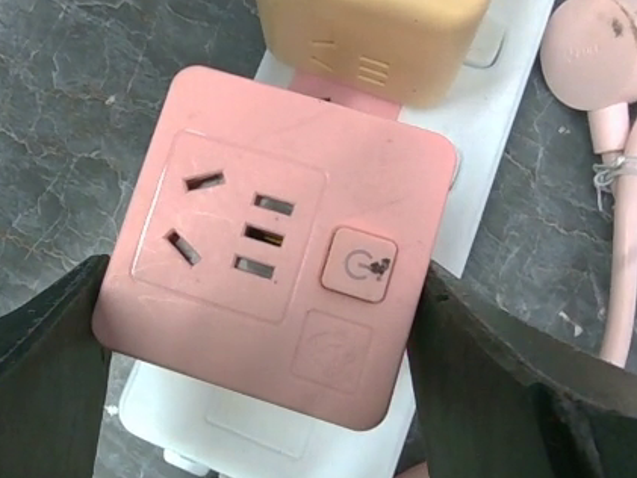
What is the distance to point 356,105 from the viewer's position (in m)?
0.191

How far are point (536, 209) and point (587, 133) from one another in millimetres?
32

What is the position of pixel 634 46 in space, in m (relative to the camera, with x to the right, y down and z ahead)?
(0.091, -0.056, 0.194)

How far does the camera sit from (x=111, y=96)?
0.228 m

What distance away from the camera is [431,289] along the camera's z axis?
0.126 metres

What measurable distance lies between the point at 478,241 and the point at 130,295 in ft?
0.434

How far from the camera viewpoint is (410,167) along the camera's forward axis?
12.7 centimetres

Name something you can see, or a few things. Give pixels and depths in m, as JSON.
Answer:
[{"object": "round plug", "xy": [602, 52], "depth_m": 0.200}, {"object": "pink cube plug", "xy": [271, 241], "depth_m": 0.127}]

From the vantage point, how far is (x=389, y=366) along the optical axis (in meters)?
0.124

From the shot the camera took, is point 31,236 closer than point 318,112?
No

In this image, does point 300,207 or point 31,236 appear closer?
point 300,207

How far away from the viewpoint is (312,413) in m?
0.123

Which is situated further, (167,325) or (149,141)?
(149,141)

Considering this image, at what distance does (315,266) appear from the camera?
0.125m

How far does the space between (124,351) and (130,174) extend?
0.113 m

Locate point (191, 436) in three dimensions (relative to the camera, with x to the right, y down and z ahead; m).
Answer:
(-0.035, 0.054, 0.181)

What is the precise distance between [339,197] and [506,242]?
111 millimetres

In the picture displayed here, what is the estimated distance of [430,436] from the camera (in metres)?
0.127
